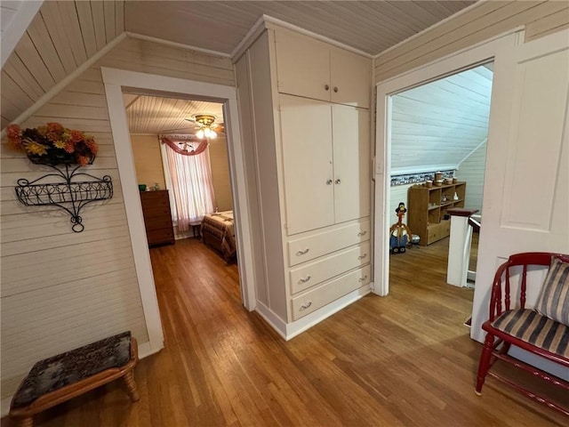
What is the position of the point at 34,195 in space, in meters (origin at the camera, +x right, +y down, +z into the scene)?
(-1.49, -0.11, 1.36)

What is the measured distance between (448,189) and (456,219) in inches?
101

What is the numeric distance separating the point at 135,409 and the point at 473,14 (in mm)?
3311

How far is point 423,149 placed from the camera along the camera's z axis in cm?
352

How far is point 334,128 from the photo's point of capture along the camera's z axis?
193cm

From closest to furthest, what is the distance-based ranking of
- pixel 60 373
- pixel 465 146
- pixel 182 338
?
1. pixel 60 373
2. pixel 182 338
3. pixel 465 146

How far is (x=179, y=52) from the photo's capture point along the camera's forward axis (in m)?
1.71

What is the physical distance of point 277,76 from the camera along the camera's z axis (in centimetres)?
159

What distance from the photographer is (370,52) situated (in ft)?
6.66

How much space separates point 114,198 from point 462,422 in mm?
2494

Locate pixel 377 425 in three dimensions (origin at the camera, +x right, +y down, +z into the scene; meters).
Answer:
(0.50, 1.14, 1.23)

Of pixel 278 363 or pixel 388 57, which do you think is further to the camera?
pixel 388 57

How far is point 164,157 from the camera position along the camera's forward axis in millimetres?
4957

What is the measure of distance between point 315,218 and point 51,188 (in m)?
1.78

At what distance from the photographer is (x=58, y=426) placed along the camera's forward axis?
4.38 ft

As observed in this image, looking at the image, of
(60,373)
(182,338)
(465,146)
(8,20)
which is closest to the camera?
(8,20)

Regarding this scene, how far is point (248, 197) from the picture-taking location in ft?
7.01

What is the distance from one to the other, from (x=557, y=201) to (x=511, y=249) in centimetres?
37

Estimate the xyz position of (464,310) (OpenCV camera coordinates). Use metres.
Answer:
(1.67, 0.90, 2.12)

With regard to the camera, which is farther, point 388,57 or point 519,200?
point 388,57

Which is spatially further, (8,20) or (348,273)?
(348,273)

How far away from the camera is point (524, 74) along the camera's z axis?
4.40ft

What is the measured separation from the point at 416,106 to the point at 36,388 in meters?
3.89
